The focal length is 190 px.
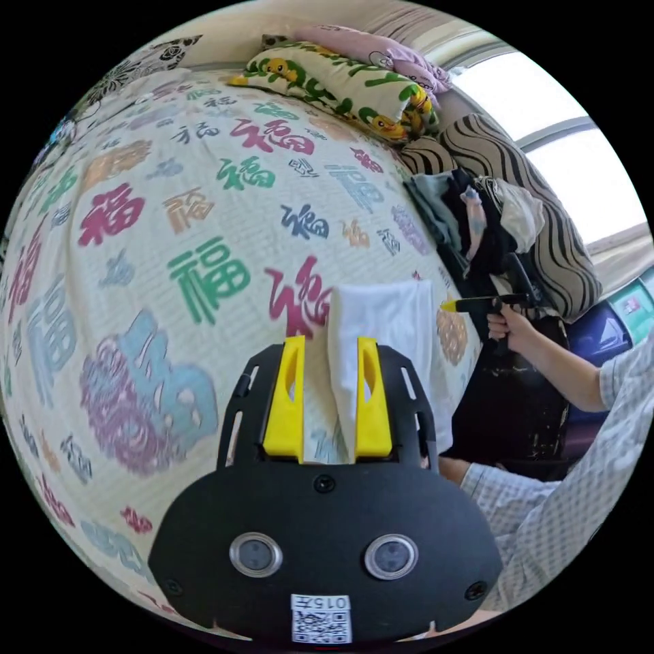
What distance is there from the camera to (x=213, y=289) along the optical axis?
241 mm

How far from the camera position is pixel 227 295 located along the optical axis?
24.9cm

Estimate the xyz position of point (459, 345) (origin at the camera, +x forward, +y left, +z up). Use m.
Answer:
(0.539, -0.424, -0.035)

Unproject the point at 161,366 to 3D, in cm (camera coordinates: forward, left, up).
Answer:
(19.1, 22.1, -4.2)

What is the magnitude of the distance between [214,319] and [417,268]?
0.509m

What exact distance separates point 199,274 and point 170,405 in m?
0.186

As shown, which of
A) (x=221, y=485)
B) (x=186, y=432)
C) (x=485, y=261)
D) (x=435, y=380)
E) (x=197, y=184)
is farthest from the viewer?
(x=485, y=261)

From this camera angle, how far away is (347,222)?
0.384 m

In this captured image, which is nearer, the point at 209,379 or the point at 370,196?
the point at 209,379

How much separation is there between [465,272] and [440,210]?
26.1cm

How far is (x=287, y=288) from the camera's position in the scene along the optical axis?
0.962 feet

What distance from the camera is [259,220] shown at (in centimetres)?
28.6

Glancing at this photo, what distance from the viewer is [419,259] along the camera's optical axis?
0.508m

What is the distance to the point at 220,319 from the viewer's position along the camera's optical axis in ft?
0.788

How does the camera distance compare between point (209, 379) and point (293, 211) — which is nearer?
point (209, 379)

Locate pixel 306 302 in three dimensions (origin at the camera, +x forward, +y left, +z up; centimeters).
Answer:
(30.4, 3.8, 5.2)

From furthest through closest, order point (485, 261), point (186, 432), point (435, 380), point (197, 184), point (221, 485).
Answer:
1. point (485, 261)
2. point (435, 380)
3. point (197, 184)
4. point (186, 432)
5. point (221, 485)

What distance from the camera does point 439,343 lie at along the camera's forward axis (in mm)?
460

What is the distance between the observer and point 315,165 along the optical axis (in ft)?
1.260

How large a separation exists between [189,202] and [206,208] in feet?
0.126

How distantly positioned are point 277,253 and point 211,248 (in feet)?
0.354

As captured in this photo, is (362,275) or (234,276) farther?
(362,275)

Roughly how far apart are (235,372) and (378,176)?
29.17 inches
